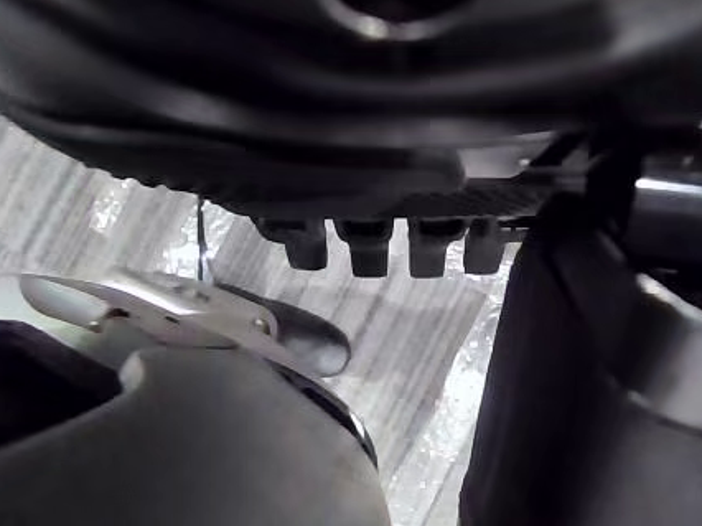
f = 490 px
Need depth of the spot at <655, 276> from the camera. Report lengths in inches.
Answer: 1.7
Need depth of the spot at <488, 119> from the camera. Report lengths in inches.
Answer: 1.9
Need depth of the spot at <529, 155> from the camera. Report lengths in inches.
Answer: 2.1
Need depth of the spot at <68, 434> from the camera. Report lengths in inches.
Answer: 3.5
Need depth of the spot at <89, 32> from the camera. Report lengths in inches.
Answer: 1.8
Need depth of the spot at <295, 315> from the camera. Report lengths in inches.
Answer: 22.8
